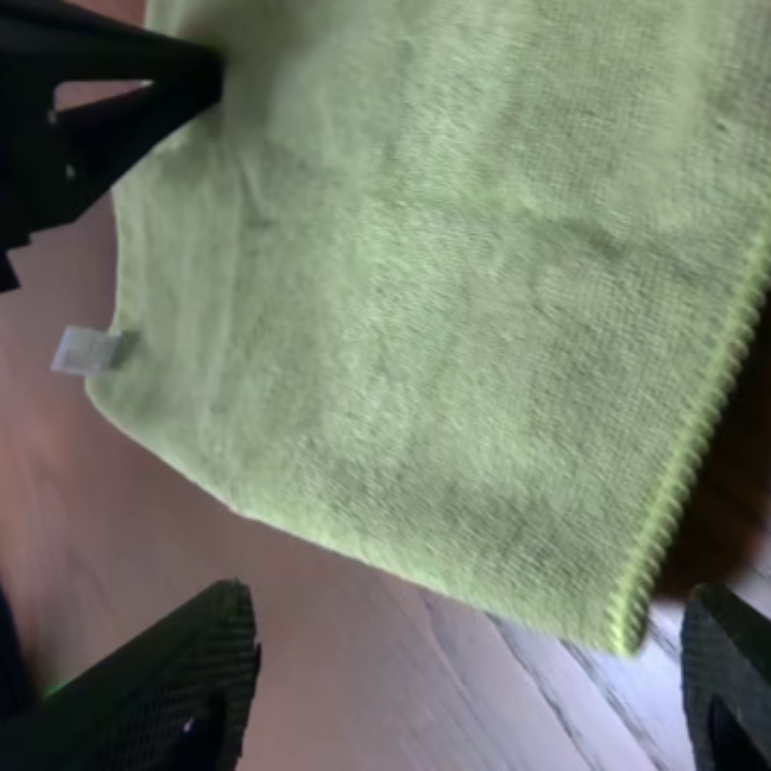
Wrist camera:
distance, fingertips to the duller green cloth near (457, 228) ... 4.1 in
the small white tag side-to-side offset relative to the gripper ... 7.0 in left
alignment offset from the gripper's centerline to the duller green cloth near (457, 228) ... 0.1 in left, 1.4 in up
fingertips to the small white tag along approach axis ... 8.9 in
